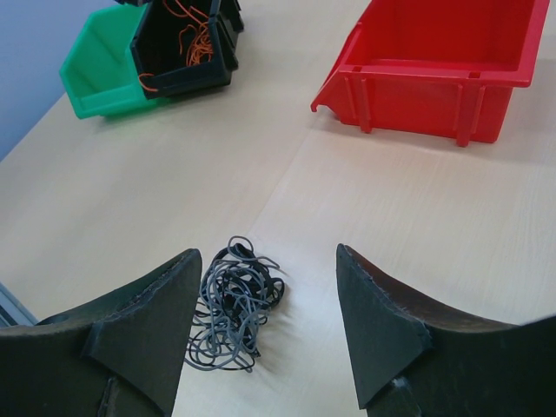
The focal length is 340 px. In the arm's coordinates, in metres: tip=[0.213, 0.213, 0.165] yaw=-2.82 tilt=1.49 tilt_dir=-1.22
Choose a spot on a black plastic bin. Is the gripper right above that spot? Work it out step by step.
Black plastic bin: at (165, 73)
Going straight down, the gripper lands at: (336, 337)
Gap right in the image ≈ -0.172 m
Gap up in the image ≈ 0.325 m
Image right, in the arm's axes = (cos(yaw), sin(yaw)) = (cos(-2.82), sin(-2.82)) = (-0.949, -0.316)
Image up, in the arm's axes = (-sin(yaw), cos(yaw)) = (0.316, -0.949)
Move = gap right × image right + gap up × image up = -0.172 × (-0.949, -0.316) + 0.325 × (0.316, -0.949) = (0.266, -0.254) m
New position = tip + move = (0.213, 0.213) + (0.266, -0.254) = (0.479, -0.041) m
Distance to move = √(0.266² + (-0.254)²) = 0.368 m
Lined up (within 0.02 m)? 0.368 ≥ 0.02, so no
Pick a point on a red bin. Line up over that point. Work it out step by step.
Red bin: at (394, 71)
Going straight down, the gripper lands at: (336, 337)
Gap right in the image ≈ 0.084 m
Gap up in the image ≈ 0.176 m
Image right, in the arm's axes = (cos(yaw), sin(yaw)) = (cos(-2.82), sin(-2.82)) = (-0.949, -0.316)
Image up, in the arm's axes = (-sin(yaw), cos(yaw)) = (0.316, -0.949)
Move = gap right × image right + gap up × image up = 0.084 × (-0.949, -0.316) + 0.176 × (0.316, -0.949) = (-0.024, -0.194) m
New position = tip + move = (0.213, 0.213) + (-0.024, -0.194) = (0.189, 0.019) m
Distance to move = √((-0.024)² + (-0.194)²) = 0.195 m
Already lined up (within 0.02 m)? 0.195 ≥ 0.02, so no
